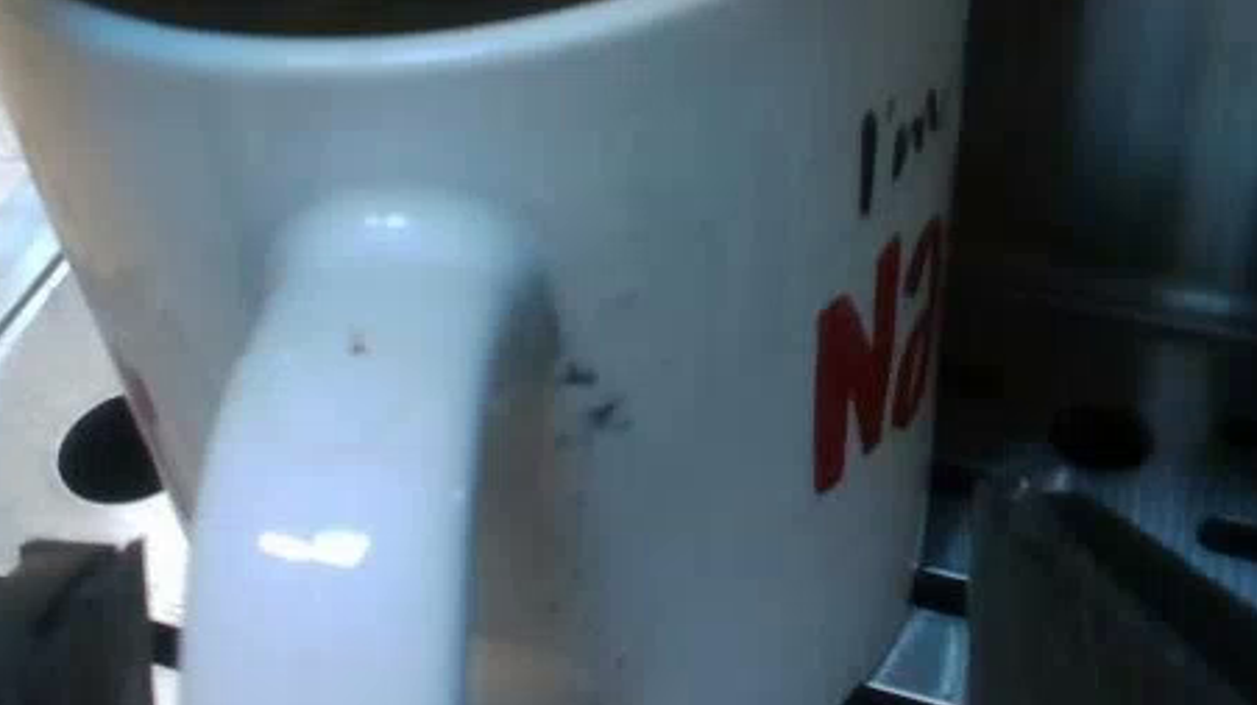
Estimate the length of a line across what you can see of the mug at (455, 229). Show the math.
Physical size ≈ 7.2 cm
Endpoints: (102, 328), (961, 89)
Size in the image = √((961 - 102)² + (328 - 89)²) = 892 px
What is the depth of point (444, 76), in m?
0.105
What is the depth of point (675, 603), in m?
0.145
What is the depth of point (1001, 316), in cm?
21.1
